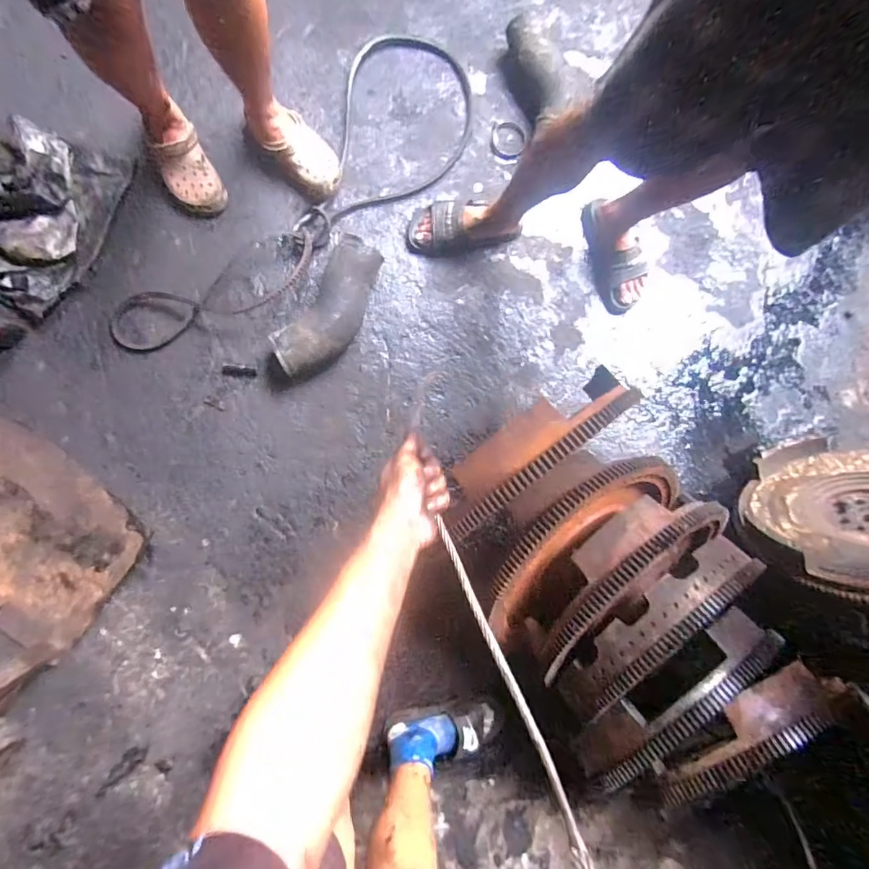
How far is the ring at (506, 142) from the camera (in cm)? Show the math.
Opposite edges: (507, 120), (507, 162)
Real size ≈ 10.7 cm
Size in pixels = 162 − 120 = 42 px
Focal length ≈ 460 px
Distance = focal length × real size ÷ size in pixels = 460 × 10.7 ÷ 42 = 117.2 cm
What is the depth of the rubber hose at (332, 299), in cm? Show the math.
Opposite edges: (375, 249), (285, 376)
Real size ≈ 37.2 cm
Size in pixels = √((375 − 285)² + (376 − 249)²) = 156 px
Distance = focal length × real size ÷ size in pixels = 460 × 37.2 ÷ 156 = 109.7 cm
